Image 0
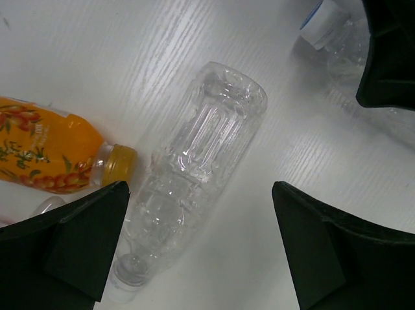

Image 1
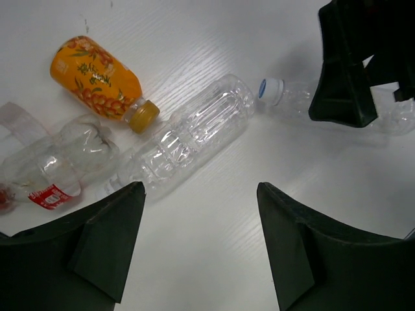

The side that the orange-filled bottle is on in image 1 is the left.
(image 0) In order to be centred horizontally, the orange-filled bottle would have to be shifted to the right.
